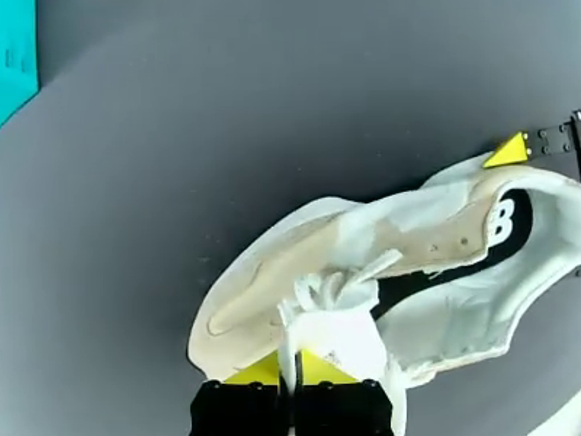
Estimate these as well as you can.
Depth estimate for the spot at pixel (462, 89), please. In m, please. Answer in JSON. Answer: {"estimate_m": 0.211}
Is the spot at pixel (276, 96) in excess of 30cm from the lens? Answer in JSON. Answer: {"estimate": false}
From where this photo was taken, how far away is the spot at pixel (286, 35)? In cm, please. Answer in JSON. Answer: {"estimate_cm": 20.0}
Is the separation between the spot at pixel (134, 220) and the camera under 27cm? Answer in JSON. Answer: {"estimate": true}
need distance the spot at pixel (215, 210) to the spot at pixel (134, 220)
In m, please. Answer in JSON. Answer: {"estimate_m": 0.065}
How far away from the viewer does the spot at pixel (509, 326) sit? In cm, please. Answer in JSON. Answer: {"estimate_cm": 13.8}
